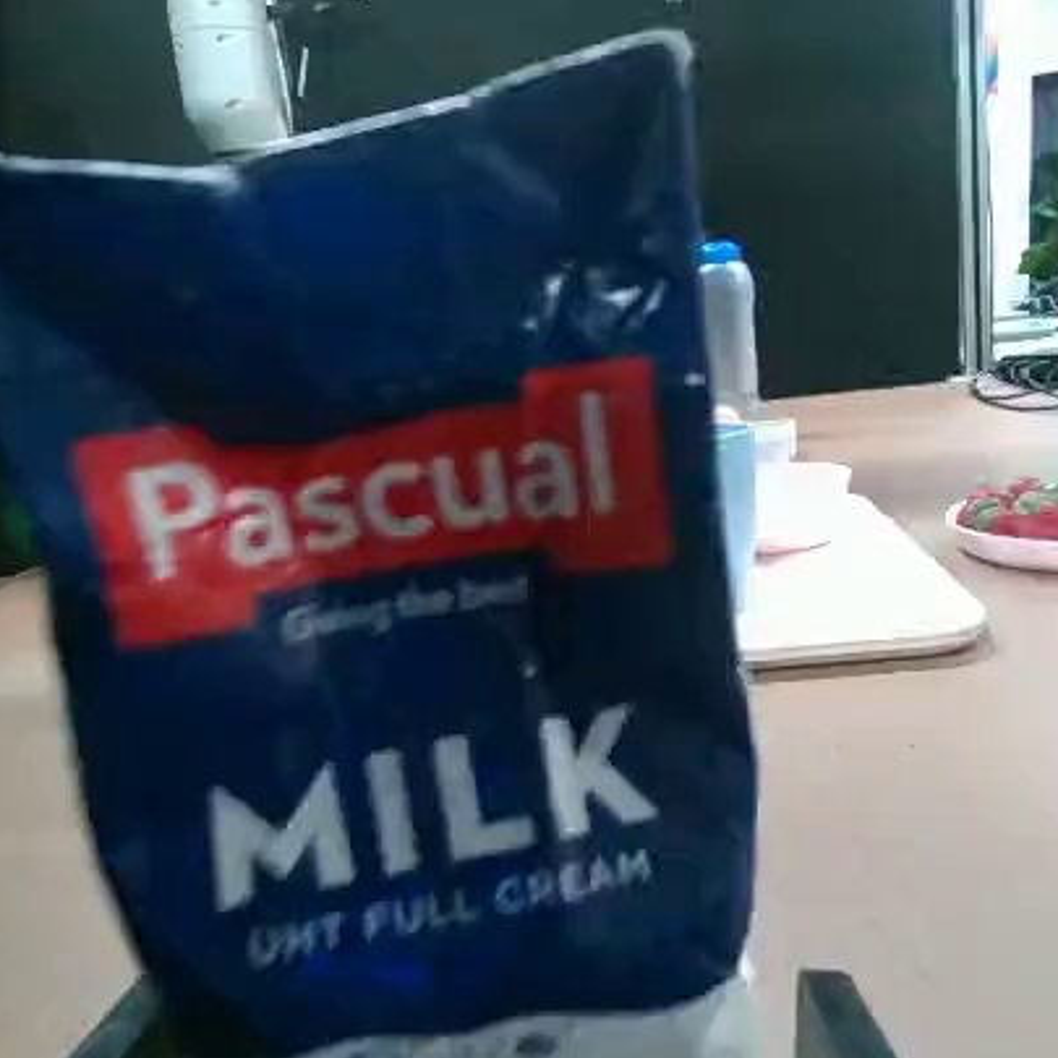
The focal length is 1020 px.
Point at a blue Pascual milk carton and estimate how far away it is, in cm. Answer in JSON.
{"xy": [416, 646], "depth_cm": 9.8}
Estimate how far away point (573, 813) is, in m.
0.102
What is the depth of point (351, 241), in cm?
9.0
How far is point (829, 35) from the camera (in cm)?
157.7
